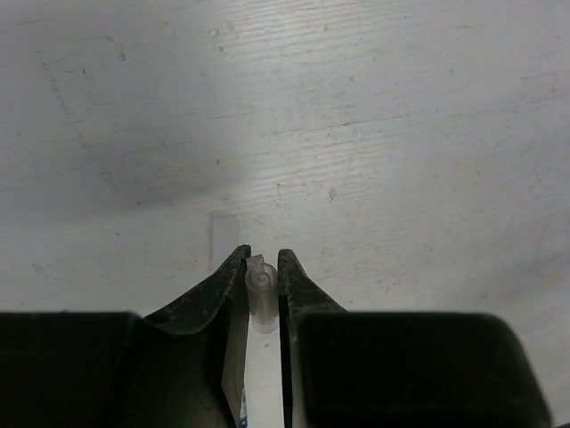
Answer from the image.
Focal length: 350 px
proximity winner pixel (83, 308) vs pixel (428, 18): Pixel (428, 18).
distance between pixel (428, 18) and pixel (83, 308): 9.7 in.
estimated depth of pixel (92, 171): 6.8 in.
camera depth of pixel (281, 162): 7.5 in.
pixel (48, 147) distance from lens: 6.4 in.
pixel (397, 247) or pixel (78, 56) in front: Pixel (78, 56).
